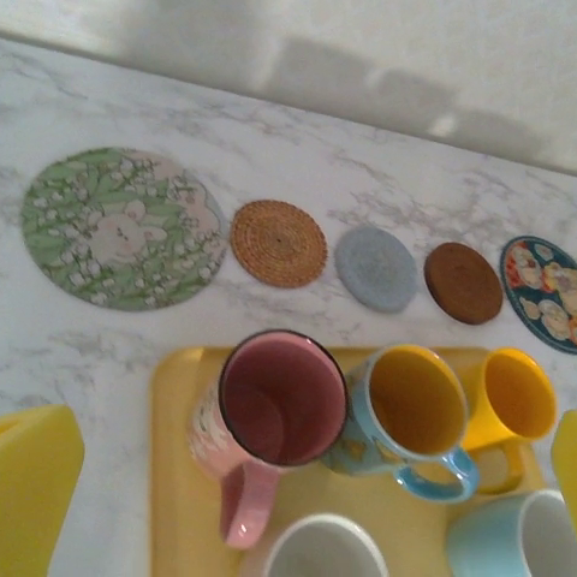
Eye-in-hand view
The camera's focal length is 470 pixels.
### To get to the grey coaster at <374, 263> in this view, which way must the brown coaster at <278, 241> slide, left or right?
right

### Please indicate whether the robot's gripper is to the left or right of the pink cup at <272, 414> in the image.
right

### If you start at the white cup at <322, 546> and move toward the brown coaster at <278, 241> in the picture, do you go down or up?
up

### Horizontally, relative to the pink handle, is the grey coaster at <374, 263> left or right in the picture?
right

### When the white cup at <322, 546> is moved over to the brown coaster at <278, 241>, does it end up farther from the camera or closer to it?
farther

